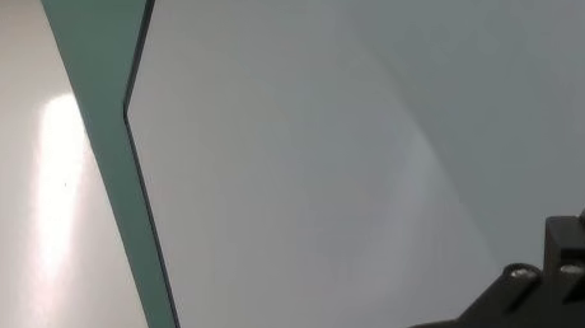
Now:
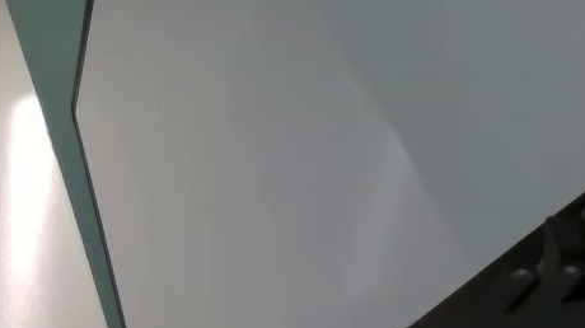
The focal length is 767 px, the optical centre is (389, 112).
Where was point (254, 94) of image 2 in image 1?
[337, 98]
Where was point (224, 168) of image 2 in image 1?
[298, 168]
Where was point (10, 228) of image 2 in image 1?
[48, 224]
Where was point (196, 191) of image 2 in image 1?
[265, 190]
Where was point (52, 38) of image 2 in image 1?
[85, 39]
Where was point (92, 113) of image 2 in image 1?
[145, 113]
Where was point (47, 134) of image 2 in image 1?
[83, 132]
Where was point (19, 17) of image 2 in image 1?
[53, 17]
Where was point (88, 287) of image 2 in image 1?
[123, 284]
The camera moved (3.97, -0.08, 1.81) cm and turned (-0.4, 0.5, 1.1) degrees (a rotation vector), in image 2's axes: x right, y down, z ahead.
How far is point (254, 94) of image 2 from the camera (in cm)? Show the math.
Match in image 1: (337, 98)
Lens distortion: small
Without the rotation = (337, 98) rotated by (0.4, -0.5, -1.1) degrees = (330, 94)
Parallax in x = 330 - 254 = 76 px
Pixels from centre = 330 - 389 = -59 px
Depth = (focal length * move right - pixels from centre * move ahead) / parallax = (767 * 3.97 - (-59) * 1.81) / 76 = (3044.99 - (-106.79)) / 76 = 3151.78 / 76 = 41.5 cm
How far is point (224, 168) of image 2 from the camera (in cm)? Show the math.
Match in image 1: (298, 168)
Lens distortion: small
Without the rotation = (298, 168) rotated by (0.4, -0.5, -1.1) degrees = (292, 164)
Parallax in x = 292 - 224 = 68 px
Pixels from centre = 292 - 389 = -97 px
Depth = (focal length * move right - pixels from centre * move ahead) / parallax = (767 * 3.97 - (-97) * 1.81) / 68 = (3044.99 - (-175.57)) / 68 = 3220.56 / 68 = 47.4 cm
